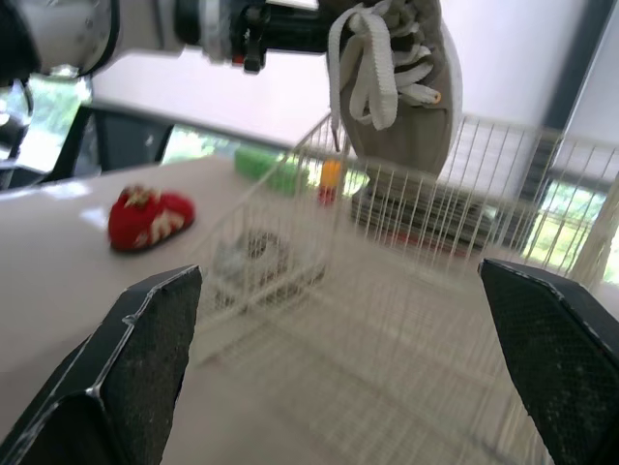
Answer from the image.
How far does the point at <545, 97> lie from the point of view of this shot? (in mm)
688 mm or so.
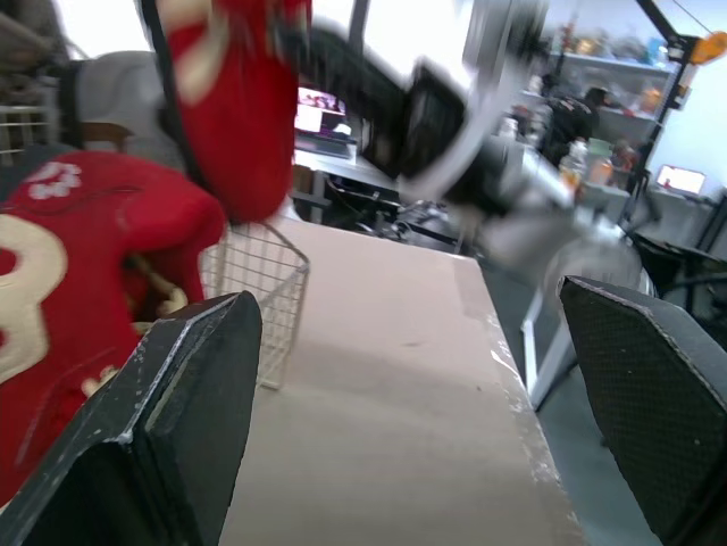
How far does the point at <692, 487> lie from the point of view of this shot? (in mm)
62 mm or so.
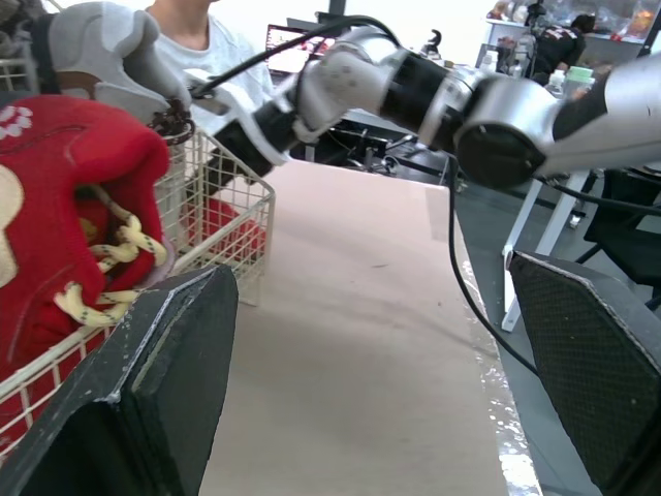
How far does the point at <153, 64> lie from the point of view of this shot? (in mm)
261 mm or so.
